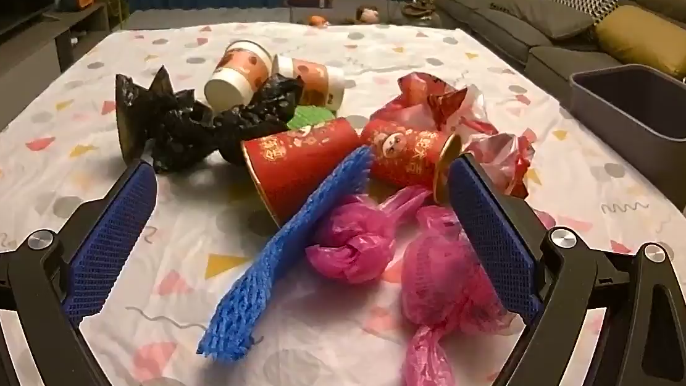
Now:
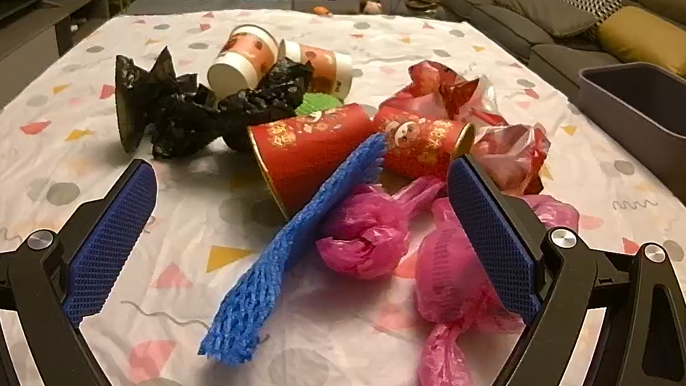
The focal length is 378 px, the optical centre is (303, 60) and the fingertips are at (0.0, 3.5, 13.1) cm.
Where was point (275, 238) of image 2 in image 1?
[266, 246]
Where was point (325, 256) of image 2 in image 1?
[314, 262]
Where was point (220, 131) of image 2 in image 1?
[216, 145]
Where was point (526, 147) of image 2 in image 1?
[510, 155]
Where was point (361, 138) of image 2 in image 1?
[347, 151]
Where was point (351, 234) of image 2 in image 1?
[338, 242]
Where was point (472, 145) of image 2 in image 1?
[459, 154]
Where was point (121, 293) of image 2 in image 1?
[125, 298]
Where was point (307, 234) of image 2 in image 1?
[297, 242]
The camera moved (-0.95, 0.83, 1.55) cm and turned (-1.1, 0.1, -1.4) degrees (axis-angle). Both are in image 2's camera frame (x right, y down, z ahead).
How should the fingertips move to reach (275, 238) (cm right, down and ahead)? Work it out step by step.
Same point in image 1: (266, 246)
Lens distortion: too large to triangulate
Depth ≈ 19.4 cm
Right of the camera ≈ -1.5 cm
Down from the camera ≈ 10.0 cm
Offset = (right, down, depth) - fingertips = (-1.5, 10.0, 19.4) - (0.0, 3.5, 13.1) = (-1.5, 6.5, 6.3) cm
Between the fingers? no
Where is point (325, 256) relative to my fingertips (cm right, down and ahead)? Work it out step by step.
Same point in image 1: (314, 262)
Lens distortion: significant, but it mostly cancels in the depth
With the camera's turn undone = (314, 262) rotated by (1.1, -0.1, 1.4) degrees = (308, 253)
Shift in x = 308 - 325 = -17 px
Pixels from centre = 308 - 303 = 5 px
Depth = (focal length * move right - pixels from centre * move ahead) / shift = (378 * (-0.95) - 5 * 1.55) / (-17) = (-359.1 - 7.75) / (-17) = -366.85 / (-17) = 21.6 cm
Right of the camera ≈ 1.4 cm
Down from the camera ≈ 12.4 cm
Offset = (right, down, depth) - fingertips = (1.4, 12.4, 21.6) - (0.0, 3.5, 13.1) = (1.4, 8.9, 8.5) cm
Between the fingers? no
